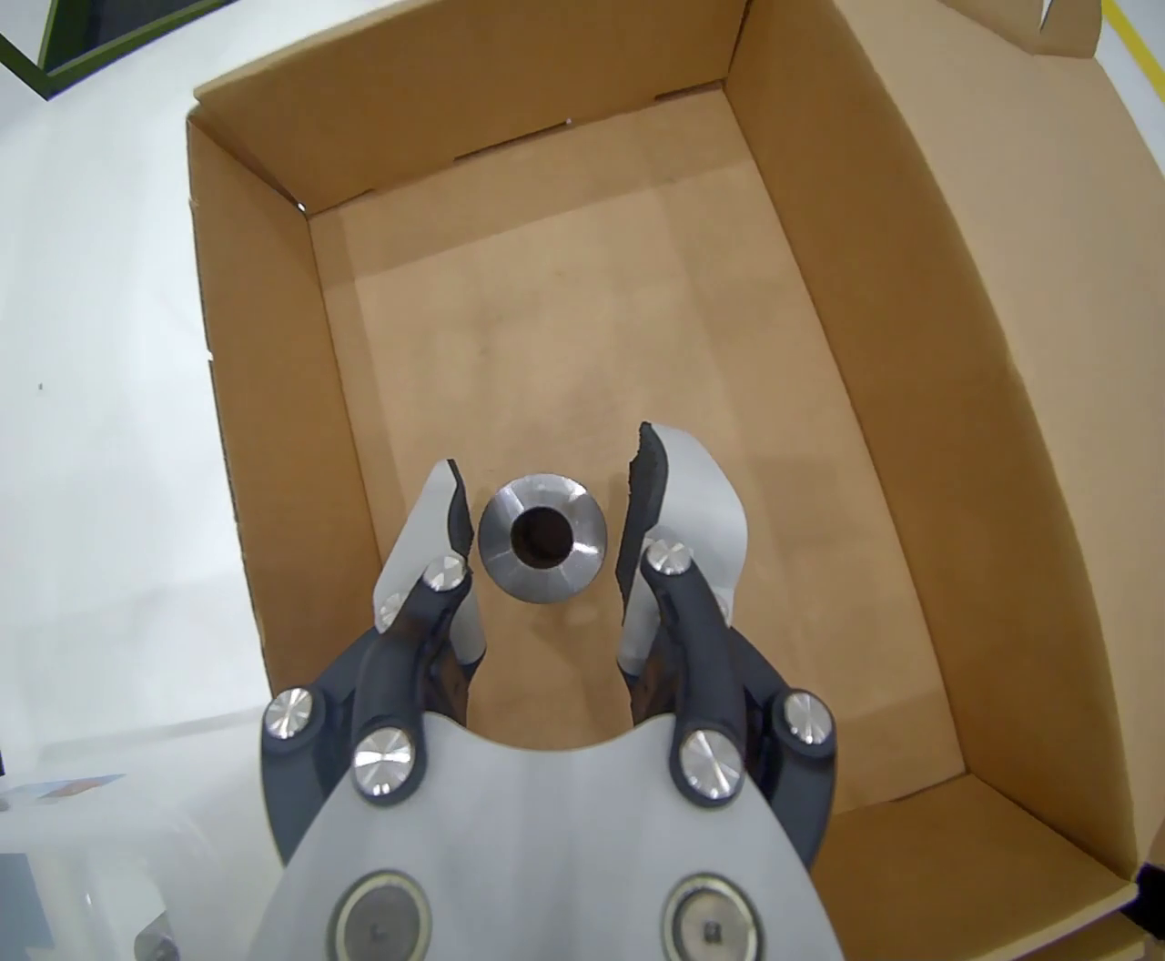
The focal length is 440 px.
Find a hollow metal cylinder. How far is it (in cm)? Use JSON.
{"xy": [543, 529], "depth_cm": 12.9}
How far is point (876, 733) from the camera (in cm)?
15.5
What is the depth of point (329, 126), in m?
0.162
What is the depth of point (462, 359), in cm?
18.6
